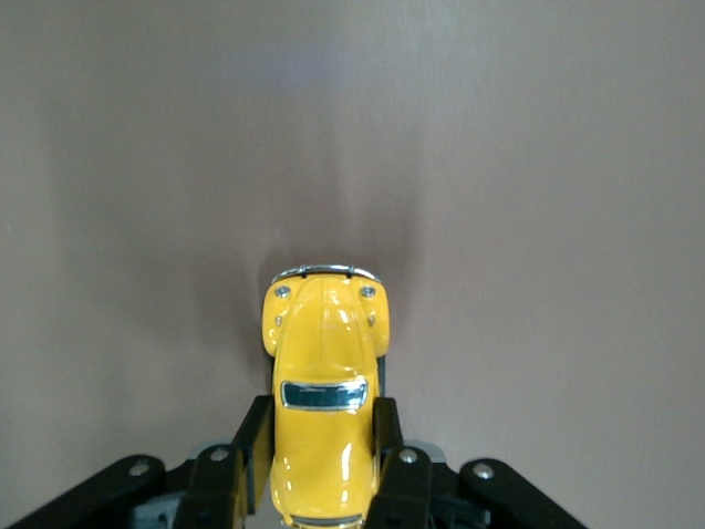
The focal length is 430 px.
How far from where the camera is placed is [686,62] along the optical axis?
16.4cm

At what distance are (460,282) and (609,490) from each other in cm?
12.1

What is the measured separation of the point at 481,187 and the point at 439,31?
0.061 meters

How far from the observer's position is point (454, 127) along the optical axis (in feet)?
0.542

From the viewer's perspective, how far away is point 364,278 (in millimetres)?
156

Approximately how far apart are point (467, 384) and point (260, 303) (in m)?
0.093

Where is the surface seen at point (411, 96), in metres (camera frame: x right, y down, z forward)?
(0.022, -0.064, 0.163)

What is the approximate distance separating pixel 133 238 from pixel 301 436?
9.9cm

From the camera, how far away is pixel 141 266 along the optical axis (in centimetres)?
16.8

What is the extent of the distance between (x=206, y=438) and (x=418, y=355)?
96 millimetres

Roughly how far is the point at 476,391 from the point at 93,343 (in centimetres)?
15.9

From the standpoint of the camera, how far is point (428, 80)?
162mm

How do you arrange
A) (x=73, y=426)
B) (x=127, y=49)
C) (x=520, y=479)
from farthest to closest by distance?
(x=73, y=426) > (x=127, y=49) > (x=520, y=479)

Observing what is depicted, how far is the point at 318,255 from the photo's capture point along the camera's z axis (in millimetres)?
170

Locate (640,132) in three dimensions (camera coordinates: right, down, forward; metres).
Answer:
(0.115, -0.053, 0.168)

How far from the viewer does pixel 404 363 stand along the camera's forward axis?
179mm

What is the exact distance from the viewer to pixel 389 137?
0.165m

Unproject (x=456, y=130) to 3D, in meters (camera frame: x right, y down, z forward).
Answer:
(0.040, -0.052, 0.165)

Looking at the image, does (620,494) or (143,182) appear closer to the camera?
(143,182)

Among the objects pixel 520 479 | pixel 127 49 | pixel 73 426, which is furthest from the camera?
pixel 73 426

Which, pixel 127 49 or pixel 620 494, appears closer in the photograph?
pixel 127 49

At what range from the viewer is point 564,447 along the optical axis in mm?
188
